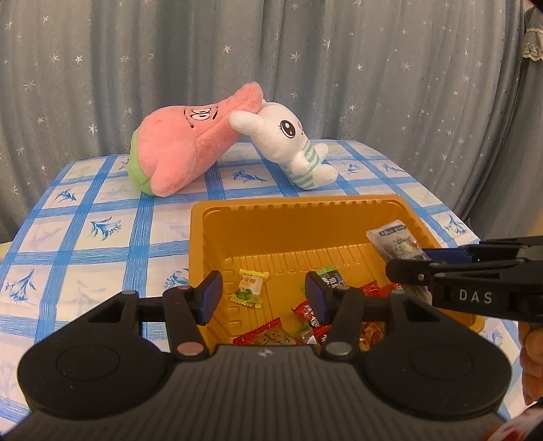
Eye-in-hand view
> Seen from the camera, which is farther off, pixel (269,184) or pixel (351,168)?
pixel (351,168)
> i need the depth for pixel (297,15)
Give it in mm. A rough figure will do.
460
> Please report the distance between the lens and pixel (236,100). Give it in mm. A rough figure will do.
349
> please estimate depth for pixel (204,257)
Give it in mm. A rough figure will do.
213
> I need the actual distance from pixel (269,184) to pixel (381,125), not the on-screen one. Give it in mm. A rough figure will do.
512
